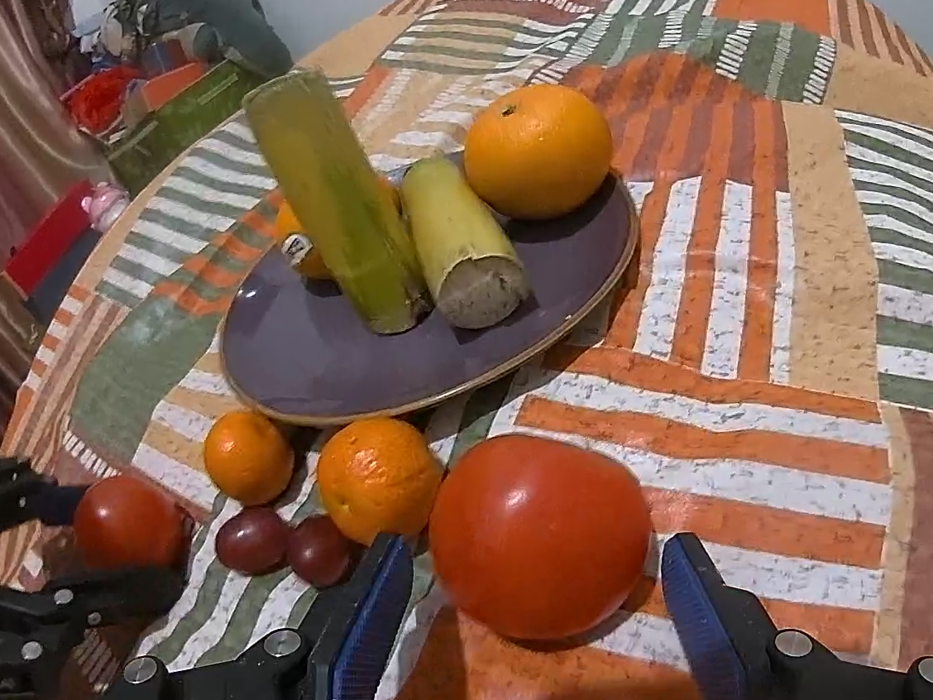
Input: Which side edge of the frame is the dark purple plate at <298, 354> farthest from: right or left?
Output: right
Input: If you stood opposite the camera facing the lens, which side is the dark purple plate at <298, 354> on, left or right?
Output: right
